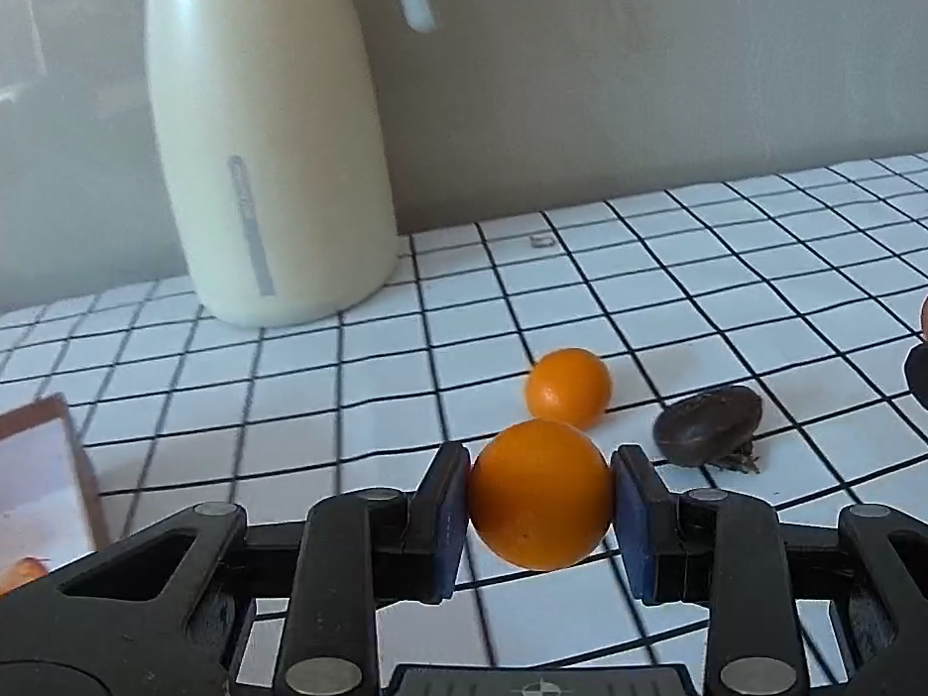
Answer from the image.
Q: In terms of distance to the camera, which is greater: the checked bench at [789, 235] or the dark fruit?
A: The checked bench
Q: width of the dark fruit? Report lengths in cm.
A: 4.0 centimetres
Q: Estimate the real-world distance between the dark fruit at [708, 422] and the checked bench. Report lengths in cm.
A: 23.8 centimetres
